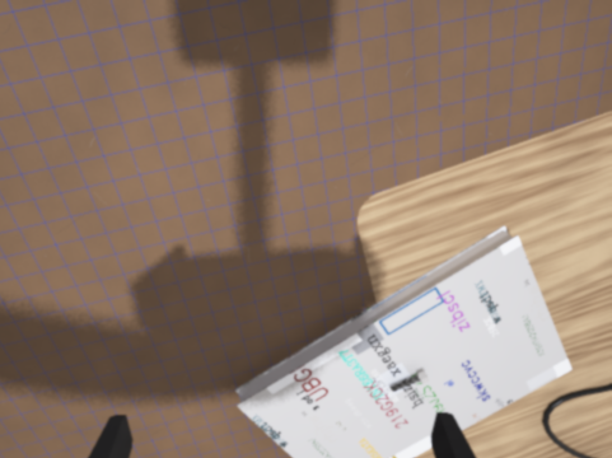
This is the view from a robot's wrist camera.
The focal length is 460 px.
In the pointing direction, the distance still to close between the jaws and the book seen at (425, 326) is 14 cm.
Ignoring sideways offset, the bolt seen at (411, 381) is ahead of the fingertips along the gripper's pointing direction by 13 cm.
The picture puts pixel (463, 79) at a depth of 24 cm.
